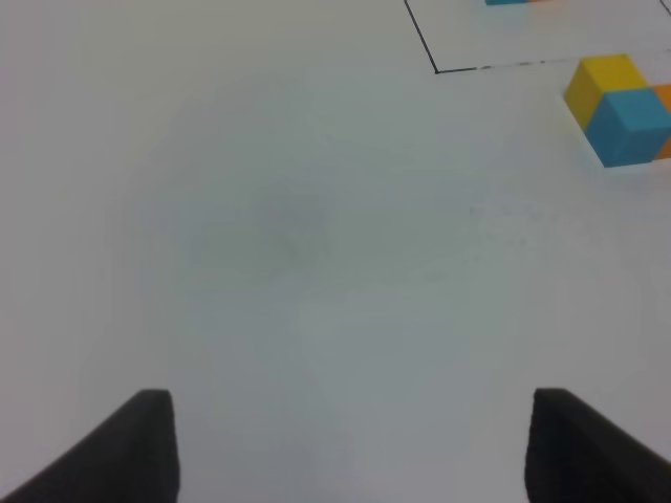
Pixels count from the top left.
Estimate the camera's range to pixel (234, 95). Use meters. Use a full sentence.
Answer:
The distance between the lens and pixel (234, 95) is 0.49 meters.
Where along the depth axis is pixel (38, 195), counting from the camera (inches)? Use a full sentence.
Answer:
Pixel (38, 195) has a depth from the camera of 17 inches.
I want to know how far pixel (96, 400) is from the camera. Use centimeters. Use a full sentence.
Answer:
Seen from the camera, pixel (96, 400) lies at a depth of 36 centimeters.
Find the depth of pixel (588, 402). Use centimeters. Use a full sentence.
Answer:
From the viewpoint of this photo, pixel (588, 402) is 36 centimeters away.
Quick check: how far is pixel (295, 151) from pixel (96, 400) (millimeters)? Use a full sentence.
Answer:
Measured in 3D, the distance from pixel (295, 151) to pixel (96, 400) is 214 millimeters.
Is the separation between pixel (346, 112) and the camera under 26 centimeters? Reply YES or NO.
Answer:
NO
